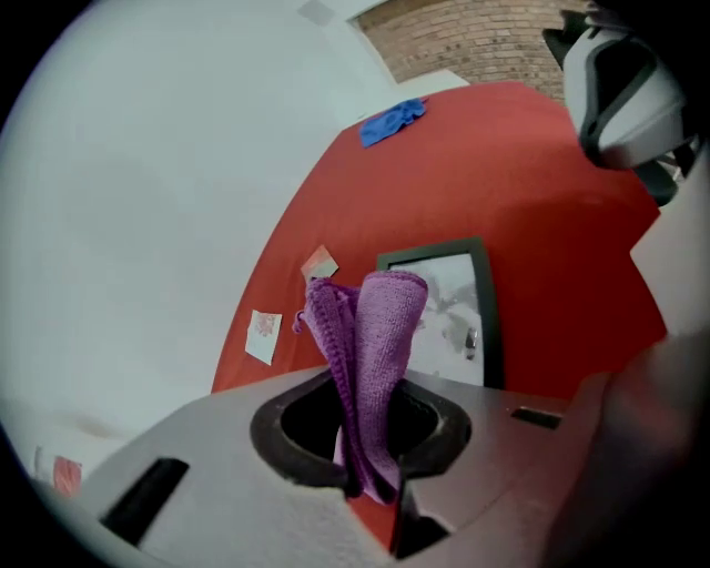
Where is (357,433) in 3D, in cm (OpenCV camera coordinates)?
(0.0, 7.7, 6.8)

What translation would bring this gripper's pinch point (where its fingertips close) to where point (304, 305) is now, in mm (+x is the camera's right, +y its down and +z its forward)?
(-87, -19, 135)

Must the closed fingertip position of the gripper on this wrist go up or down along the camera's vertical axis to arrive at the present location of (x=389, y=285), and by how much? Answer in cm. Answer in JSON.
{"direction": "up", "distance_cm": 5.2}

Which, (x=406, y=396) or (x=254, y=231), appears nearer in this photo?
(x=406, y=396)

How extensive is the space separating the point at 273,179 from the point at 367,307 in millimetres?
567

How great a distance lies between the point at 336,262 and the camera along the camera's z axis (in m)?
0.246

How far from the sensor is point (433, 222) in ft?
0.614

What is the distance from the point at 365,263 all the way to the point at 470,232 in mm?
130

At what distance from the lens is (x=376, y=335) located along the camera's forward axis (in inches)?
3.01

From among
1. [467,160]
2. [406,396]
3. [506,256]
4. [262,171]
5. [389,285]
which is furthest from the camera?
[262,171]

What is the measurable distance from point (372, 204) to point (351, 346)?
24.7 cm

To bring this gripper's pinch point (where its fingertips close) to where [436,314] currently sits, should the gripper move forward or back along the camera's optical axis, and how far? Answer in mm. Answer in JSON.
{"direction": "forward", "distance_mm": 25}

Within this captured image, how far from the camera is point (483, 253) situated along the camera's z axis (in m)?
0.130

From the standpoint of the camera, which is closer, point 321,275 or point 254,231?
point 321,275

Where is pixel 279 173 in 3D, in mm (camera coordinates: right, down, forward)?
(-254, -357, 460)

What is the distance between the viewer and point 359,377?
2.86 inches

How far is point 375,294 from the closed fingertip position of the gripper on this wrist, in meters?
0.053

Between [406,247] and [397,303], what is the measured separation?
12.9cm

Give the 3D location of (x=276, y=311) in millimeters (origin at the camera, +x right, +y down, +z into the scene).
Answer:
(-142, 50, 278)

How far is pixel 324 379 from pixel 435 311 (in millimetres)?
108

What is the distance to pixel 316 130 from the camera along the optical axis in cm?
55.4

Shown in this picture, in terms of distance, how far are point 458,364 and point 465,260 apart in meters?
0.091

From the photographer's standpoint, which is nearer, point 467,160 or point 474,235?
point 474,235

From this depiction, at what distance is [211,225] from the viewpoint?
0.326 m

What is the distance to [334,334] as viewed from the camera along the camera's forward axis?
7.5 centimetres

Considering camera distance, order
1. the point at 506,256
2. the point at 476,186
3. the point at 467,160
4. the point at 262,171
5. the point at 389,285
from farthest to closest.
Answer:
the point at 262,171, the point at 467,160, the point at 476,186, the point at 506,256, the point at 389,285

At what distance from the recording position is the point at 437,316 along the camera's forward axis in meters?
0.133
